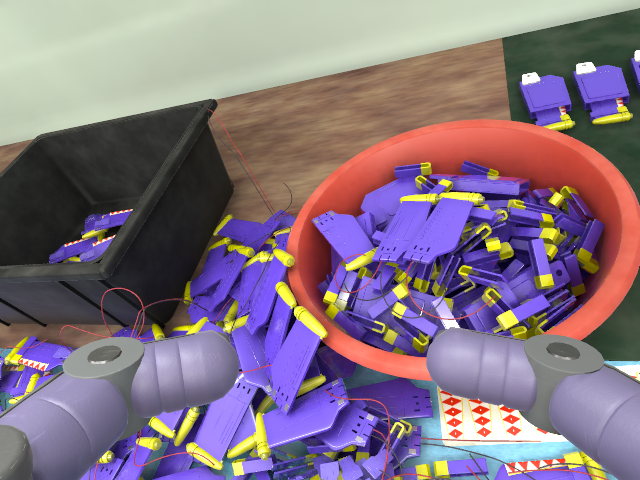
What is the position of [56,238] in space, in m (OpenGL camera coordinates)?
(-0.428, 0.002, -0.762)

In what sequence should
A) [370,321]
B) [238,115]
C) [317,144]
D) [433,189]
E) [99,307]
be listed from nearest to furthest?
1. [370,321]
2. [433,189]
3. [99,307]
4. [317,144]
5. [238,115]

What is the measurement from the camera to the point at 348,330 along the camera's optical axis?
39.7 centimetres

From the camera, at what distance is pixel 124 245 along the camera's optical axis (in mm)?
474

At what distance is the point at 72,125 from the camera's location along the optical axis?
3.778 feet

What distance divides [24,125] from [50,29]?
329mm

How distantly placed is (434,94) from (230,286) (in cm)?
44.2

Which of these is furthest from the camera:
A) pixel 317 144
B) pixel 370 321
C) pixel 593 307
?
pixel 317 144

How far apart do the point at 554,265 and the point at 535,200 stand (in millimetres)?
84

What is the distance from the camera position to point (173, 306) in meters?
0.574

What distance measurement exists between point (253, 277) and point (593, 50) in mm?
581

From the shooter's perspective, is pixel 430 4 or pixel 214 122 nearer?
pixel 430 4

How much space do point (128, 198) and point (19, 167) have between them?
0.162m

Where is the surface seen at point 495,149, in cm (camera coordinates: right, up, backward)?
(18.6, 9.6, -49.6)

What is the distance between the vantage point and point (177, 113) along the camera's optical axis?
0.655 m

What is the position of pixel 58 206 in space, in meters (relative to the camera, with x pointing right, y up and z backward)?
(-0.431, 0.055, -0.772)

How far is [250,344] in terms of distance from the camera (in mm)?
451

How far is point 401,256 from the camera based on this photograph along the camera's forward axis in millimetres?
399

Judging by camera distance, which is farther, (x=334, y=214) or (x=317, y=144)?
(x=317, y=144)

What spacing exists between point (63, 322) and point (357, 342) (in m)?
0.456

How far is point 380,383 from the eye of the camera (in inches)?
16.61

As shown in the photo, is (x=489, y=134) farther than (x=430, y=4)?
No

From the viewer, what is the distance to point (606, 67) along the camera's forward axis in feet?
2.023
